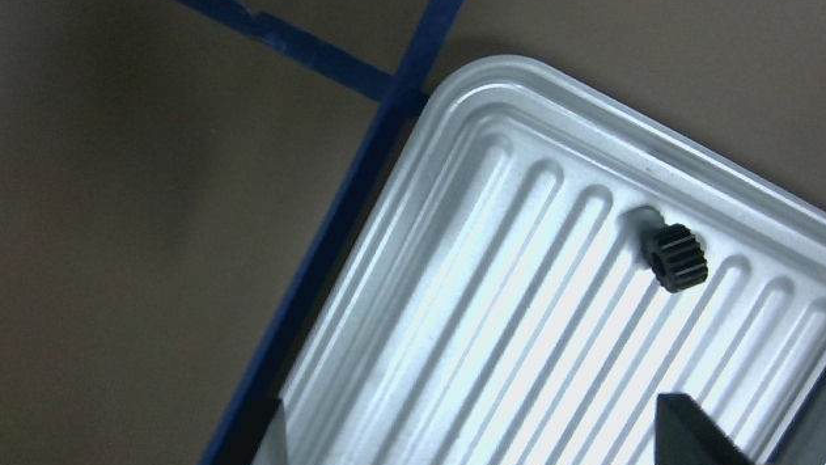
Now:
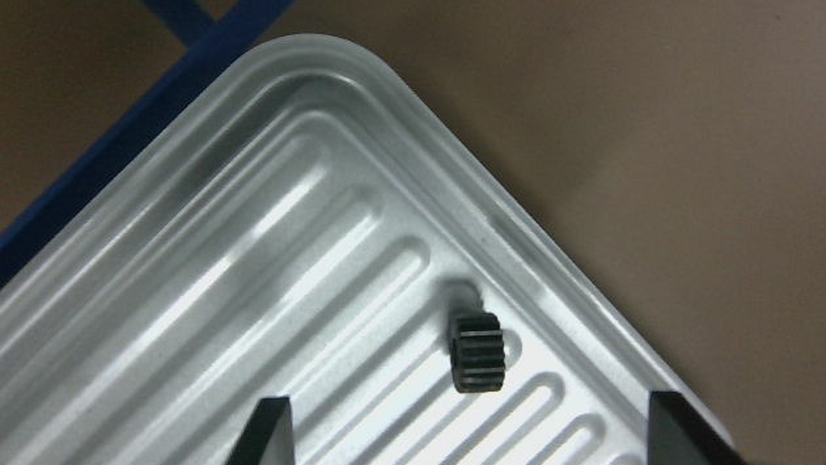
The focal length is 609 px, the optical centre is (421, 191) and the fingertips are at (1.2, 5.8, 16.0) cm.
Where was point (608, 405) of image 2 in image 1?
[789, 265]
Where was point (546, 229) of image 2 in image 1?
[696, 139]
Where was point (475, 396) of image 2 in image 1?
[679, 293]
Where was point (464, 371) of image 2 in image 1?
[674, 275]
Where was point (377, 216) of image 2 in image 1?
[561, 179]
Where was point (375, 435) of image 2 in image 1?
[610, 346]
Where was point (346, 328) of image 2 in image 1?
[563, 273]
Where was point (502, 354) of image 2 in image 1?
[700, 252]
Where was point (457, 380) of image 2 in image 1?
[668, 284]
